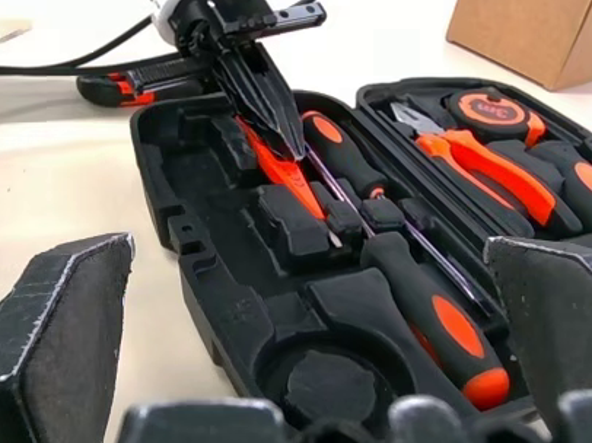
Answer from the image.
Q: Length of the straight line joining point column 105, row 163 and point column 579, row 89 in cm? Reply in plain English.
A: A straight line from point column 105, row 163 to point column 579, row 89 would be 44.2 cm long.
Q: I want to know how far point column 312, row 124 is from the camera. [cm] Reply in plain English.
A: From where the picture was taken, point column 312, row 124 is about 34.5 cm away.
Q: Camera-to-point column 105, row 163 range in cm? Reply in plain English.
A: Measured from the camera, point column 105, row 163 is 33.0 cm away.
Q: Which is at less depth: point column 445, row 385 or point column 356, row 290? Reply in plain English.
A: Checking point column 445, row 385 against point column 356, row 290, the one with less depth is point column 445, row 385.
Q: Estimate the camera's range to point column 245, row 365. [cm] Reply in plain English.
A: Measured from the camera, point column 245, row 365 is 20.5 cm away.
